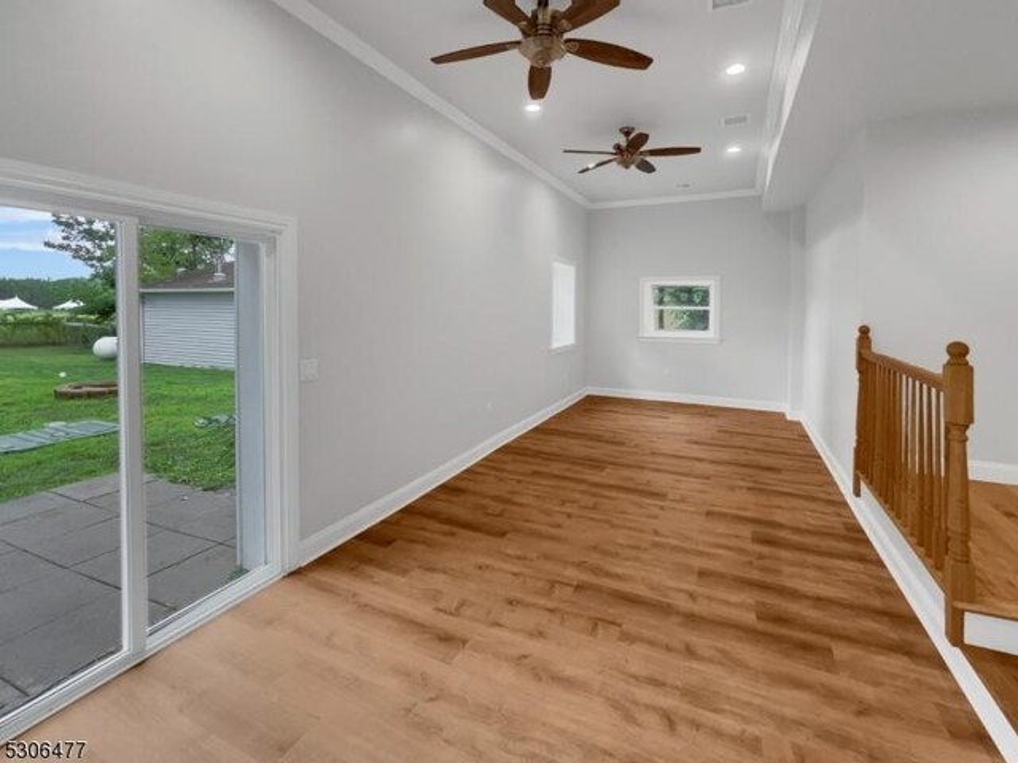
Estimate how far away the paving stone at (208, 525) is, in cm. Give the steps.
Edge pixels: (180, 525), (235, 538)
True size ≈ 30.4 cm
Apparent size = √((235 − 180)² + (538 − 525)²) = 57 px
Focal length ≈ 520 px
Depth = focal length × true size ÷ apparent size = 520 × 30.4 ÷ 57 = 277.3 cm
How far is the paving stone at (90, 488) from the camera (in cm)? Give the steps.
Edge pixels: (54, 491), (119, 475)
True size ≈ 26.8 cm
Apparent size = √((119 − 54)² + (491 − 475)²) = 67 px
Depth = focal length × true size ÷ apparent size = 520 × 26.8 ÷ 67 = 208.0 cm
